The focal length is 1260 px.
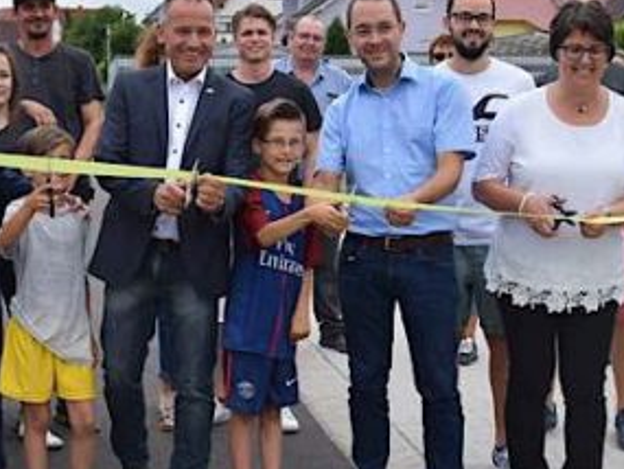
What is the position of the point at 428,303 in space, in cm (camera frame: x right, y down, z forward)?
(43, 26, 484)

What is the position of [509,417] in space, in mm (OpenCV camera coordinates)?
(765, 719, 5086)

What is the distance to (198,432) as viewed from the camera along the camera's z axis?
497cm

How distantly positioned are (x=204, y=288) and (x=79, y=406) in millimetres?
707

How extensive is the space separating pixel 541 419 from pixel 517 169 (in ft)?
3.24

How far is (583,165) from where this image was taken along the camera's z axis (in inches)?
188

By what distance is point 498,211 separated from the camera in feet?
16.0

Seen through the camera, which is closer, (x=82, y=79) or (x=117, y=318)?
(x=117, y=318)

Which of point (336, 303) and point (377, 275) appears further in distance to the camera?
point (336, 303)

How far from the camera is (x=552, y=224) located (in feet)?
15.5

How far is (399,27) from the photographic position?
4.84m

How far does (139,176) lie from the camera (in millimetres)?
4712

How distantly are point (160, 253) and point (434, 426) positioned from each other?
1.26 m

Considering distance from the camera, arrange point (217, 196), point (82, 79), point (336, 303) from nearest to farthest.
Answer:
point (217, 196) → point (82, 79) → point (336, 303)

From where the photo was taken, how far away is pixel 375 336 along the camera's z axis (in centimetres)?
496

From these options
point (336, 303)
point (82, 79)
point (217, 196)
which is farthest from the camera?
point (336, 303)

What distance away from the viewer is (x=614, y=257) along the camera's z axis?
488cm

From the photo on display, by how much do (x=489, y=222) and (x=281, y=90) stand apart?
1.43 metres

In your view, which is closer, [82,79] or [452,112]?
[452,112]

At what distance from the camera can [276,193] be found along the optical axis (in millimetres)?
4804

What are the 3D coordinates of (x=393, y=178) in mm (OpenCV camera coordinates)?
(301, -212, 4834)

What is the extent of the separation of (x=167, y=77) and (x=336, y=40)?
50.9 metres

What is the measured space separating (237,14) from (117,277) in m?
2.58
